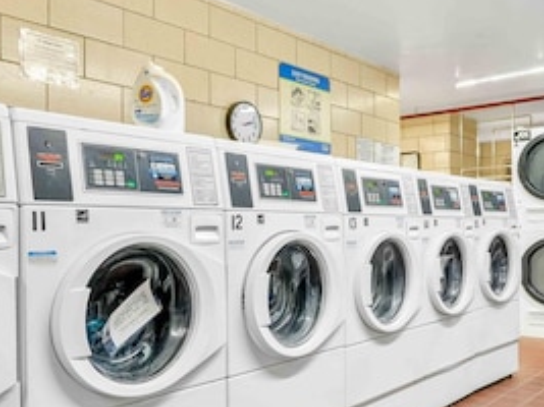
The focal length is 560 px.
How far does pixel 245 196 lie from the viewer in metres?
2.08

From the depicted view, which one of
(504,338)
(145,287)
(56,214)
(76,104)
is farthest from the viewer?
(504,338)

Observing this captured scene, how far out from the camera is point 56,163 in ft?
5.26

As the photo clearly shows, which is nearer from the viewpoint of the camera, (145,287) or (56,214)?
(56,214)

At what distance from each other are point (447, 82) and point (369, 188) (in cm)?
329

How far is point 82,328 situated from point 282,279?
1063 mm

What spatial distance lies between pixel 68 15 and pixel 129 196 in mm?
1376

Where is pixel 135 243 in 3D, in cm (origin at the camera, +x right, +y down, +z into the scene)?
(-41, 13, 171)

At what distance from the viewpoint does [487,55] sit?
4.76 metres

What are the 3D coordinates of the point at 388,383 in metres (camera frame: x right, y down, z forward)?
(0.60, 0.93, 2.76)

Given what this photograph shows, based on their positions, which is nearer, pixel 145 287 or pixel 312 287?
pixel 145 287

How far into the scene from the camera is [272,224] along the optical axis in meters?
2.17

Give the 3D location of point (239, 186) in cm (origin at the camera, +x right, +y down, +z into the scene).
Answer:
(-12, -6, 207)

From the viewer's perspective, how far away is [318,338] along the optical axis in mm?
2318

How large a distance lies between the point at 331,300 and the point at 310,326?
5.8 inches

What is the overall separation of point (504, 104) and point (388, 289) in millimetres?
4472

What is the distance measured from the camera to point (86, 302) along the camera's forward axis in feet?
5.19

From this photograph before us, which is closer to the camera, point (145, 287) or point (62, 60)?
point (145, 287)

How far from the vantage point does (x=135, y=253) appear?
181 centimetres

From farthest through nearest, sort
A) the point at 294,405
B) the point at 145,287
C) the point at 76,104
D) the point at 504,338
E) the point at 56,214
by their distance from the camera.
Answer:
the point at 504,338 > the point at 76,104 > the point at 294,405 > the point at 145,287 > the point at 56,214

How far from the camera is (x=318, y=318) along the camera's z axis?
7.88ft

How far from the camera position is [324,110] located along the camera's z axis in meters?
4.07

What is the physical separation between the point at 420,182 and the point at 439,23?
1475 mm
